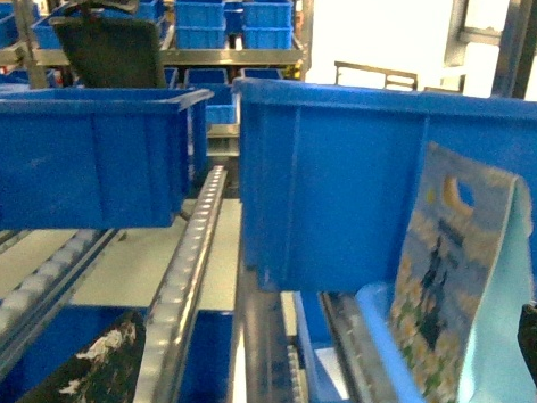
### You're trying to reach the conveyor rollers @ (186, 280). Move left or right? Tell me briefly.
For the conveyor rollers @ (186, 280), it's left.

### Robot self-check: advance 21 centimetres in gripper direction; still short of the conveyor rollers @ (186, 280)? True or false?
true

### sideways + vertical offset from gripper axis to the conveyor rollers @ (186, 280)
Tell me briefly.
Move the gripper 12.8 centimetres left and 23.9 centimetres down.

